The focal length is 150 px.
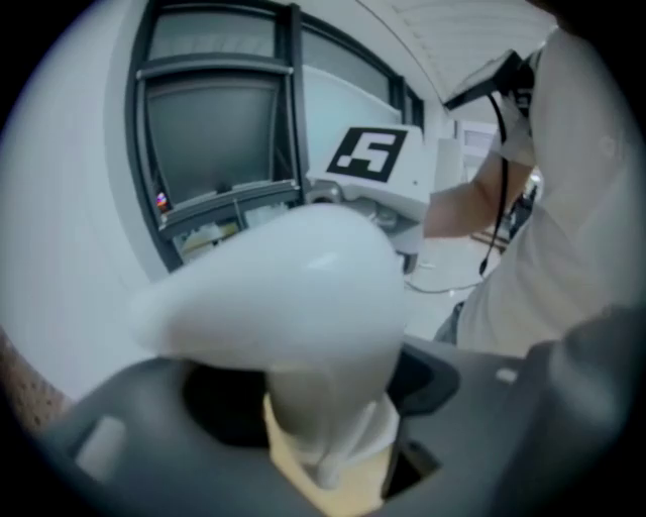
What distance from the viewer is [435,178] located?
7.342 ft

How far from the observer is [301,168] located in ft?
2.987

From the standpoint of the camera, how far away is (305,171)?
94.1cm
